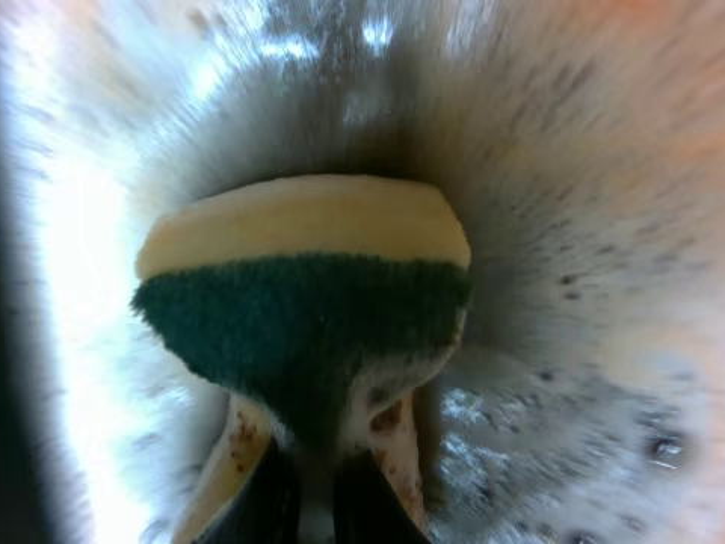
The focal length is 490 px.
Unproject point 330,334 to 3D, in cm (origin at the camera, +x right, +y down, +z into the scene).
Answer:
(-0.5, 0.9, 6.9)

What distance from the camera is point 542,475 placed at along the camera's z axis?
0.383 feet

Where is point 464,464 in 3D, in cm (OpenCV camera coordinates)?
(2.3, 4.4, 11.5)

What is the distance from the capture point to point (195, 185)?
9.8 centimetres

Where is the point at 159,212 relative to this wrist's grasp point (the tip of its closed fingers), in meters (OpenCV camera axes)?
(-0.033, -0.047, 0.005)

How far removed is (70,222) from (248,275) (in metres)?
0.056

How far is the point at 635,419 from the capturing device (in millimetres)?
113

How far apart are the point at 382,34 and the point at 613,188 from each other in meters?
0.054

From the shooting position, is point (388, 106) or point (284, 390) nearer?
point (284, 390)

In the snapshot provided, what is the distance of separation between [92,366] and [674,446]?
0.132 meters

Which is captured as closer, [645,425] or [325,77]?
[325,77]

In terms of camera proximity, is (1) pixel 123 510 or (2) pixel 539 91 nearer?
(2) pixel 539 91

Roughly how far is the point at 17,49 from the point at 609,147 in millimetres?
117

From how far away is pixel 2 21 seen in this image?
0.287ft

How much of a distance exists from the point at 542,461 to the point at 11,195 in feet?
0.428

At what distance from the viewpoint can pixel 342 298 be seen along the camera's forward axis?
0.069 m

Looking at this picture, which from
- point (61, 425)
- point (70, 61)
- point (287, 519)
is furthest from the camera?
point (61, 425)

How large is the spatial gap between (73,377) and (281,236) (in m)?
0.074

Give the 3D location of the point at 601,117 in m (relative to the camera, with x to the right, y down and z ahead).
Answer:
(0.045, -0.029, 0.097)

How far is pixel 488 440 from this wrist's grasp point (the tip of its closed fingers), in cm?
4.3

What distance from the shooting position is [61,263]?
0.100m

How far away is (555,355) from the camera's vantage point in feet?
0.359

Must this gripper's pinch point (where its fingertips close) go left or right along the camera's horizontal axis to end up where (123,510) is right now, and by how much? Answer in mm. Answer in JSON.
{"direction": "left", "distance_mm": 51}

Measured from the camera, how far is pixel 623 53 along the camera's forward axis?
0.094 meters

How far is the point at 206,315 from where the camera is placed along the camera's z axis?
0.227 feet

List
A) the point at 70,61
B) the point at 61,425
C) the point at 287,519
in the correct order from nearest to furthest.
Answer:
the point at 287,519, the point at 70,61, the point at 61,425

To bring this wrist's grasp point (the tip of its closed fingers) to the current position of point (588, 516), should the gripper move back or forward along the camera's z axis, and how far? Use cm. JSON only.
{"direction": "forward", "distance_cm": 2.6}
